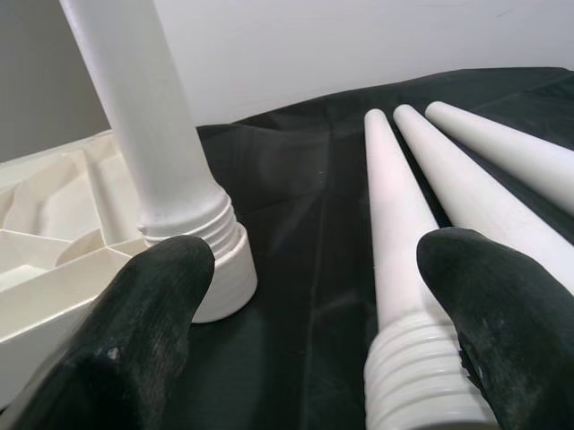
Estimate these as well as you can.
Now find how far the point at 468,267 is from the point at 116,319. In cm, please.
7.0 cm
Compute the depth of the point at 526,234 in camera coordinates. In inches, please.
6.1 in
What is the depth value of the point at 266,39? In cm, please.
54.8 cm
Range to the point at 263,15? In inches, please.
21.0 in
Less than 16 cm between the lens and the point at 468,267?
yes
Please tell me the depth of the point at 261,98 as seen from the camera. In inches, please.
23.1 in
